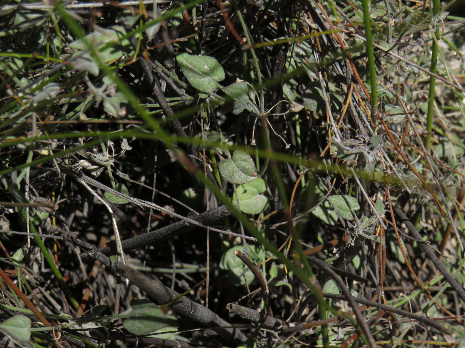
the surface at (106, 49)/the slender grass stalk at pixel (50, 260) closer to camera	surface at (106, 49)
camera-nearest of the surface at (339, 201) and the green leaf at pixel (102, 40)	green leaf at pixel (102, 40)
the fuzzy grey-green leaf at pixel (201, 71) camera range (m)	0.225
